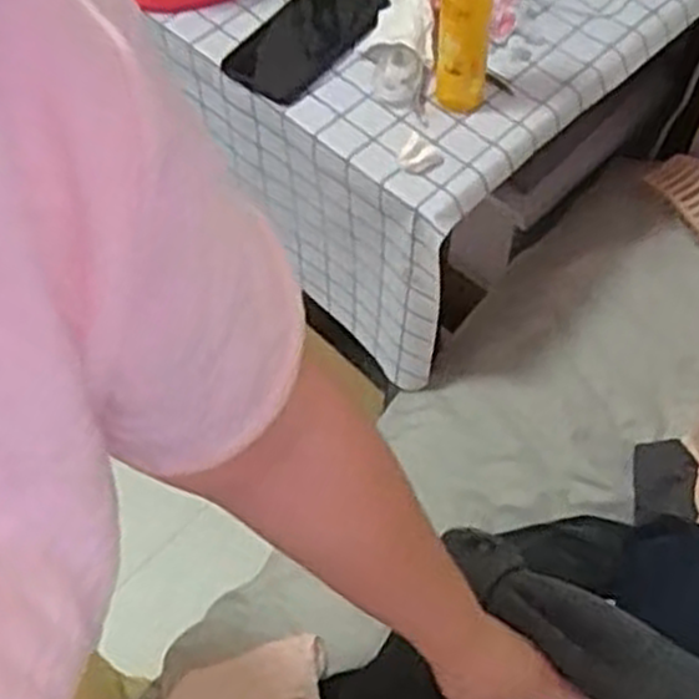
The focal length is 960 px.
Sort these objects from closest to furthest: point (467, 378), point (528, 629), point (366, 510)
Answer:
point (366, 510)
point (528, 629)
point (467, 378)

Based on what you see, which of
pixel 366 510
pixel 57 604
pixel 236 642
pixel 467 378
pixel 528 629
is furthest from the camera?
pixel 467 378

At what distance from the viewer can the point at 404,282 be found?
0.88m

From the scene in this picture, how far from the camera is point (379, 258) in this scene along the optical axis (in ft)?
2.91

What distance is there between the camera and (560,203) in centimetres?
111.3

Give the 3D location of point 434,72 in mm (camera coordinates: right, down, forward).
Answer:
(75, -239, 843)

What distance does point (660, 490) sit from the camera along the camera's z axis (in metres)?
0.91

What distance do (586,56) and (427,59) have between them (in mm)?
149

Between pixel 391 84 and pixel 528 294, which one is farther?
pixel 528 294

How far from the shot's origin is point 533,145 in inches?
32.58

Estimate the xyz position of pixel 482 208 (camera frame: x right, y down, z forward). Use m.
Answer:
(0.160, -0.167, 1.141)

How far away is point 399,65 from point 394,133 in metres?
0.07

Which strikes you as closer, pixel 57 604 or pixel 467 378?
pixel 57 604

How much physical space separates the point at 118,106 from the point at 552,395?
2.553ft

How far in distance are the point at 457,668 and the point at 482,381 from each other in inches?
18.66

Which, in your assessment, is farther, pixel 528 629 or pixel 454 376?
pixel 454 376

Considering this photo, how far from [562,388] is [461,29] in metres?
0.38

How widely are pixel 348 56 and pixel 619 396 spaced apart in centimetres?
42.4

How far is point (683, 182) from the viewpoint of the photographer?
3.406ft

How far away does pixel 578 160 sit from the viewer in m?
1.11

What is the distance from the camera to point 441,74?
2.751ft

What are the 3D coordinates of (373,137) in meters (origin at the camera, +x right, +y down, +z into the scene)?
(0.022, -0.179, 0.829)

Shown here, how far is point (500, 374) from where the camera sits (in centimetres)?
98.8
